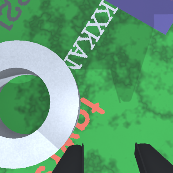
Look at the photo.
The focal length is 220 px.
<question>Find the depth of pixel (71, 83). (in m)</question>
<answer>~0.099 metres</answer>
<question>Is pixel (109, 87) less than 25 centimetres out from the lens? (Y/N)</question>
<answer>Y</answer>
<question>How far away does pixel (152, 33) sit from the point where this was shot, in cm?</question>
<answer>~12.1 centimetres</answer>
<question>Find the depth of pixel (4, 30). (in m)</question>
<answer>~0.122 metres</answer>
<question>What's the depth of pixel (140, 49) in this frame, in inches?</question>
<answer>~4.7 inches</answer>
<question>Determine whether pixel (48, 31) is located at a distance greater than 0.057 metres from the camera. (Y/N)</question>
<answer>Y</answer>
